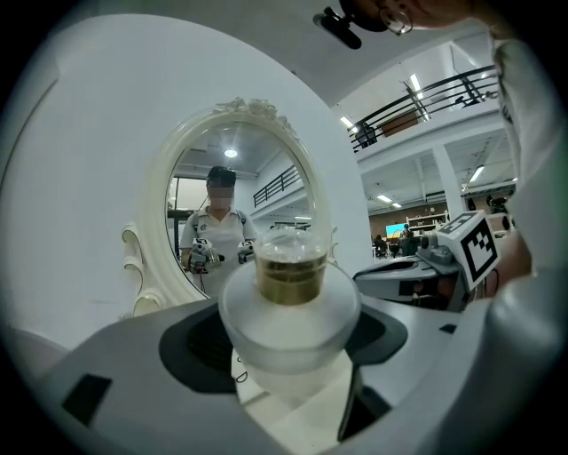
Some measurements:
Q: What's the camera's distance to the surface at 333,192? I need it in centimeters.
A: 55.1 centimeters.
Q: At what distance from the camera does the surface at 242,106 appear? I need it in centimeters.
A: 30.4 centimeters.
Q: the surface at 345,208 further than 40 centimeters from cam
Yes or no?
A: Yes.
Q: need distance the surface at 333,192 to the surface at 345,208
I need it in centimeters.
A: 11.2 centimeters.
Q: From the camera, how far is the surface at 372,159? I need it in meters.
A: 2.160 meters.
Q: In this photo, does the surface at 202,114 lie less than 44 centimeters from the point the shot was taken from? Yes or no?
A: Yes.
